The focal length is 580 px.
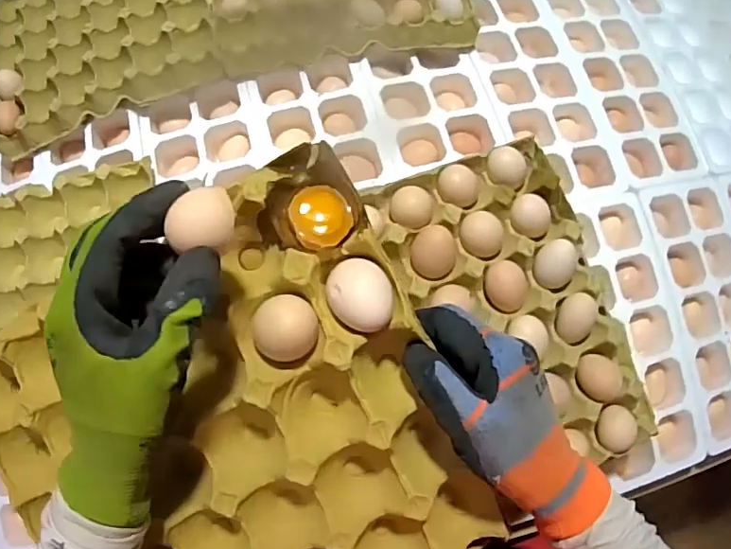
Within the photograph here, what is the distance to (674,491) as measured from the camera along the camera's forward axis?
1.505 m

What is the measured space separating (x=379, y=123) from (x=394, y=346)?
32.1 cm

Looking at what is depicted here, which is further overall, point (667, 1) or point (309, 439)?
point (667, 1)

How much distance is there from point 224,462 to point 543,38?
65.7 cm

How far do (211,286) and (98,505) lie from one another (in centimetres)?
12.1

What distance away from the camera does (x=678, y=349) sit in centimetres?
55.7

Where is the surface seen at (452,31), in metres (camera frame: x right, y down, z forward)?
(0.106, -0.276, 0.618)

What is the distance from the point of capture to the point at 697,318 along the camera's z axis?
1.950 feet

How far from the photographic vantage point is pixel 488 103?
0.616 meters

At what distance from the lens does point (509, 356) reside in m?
0.304

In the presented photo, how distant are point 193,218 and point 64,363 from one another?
0.093 m

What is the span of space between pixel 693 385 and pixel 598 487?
33.5 centimetres

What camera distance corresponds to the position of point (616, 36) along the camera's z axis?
0.684 m

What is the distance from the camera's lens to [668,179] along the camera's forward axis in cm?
60.5

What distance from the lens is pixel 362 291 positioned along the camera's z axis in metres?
0.316

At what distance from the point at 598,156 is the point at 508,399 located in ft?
1.465

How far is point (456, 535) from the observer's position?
0.339m

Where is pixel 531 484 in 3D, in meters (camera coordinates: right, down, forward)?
(0.093, 0.111, 0.292)

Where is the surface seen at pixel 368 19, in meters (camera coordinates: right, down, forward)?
(0.011, -0.287, 0.610)
